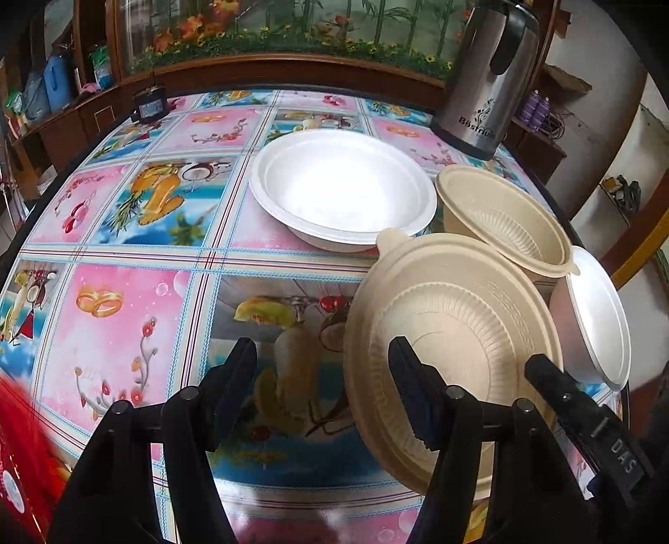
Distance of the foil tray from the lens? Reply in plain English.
I can't see the foil tray here.
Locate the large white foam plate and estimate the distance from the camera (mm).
column 343, row 188, 202 mm
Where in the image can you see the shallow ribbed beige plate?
column 451, row 334
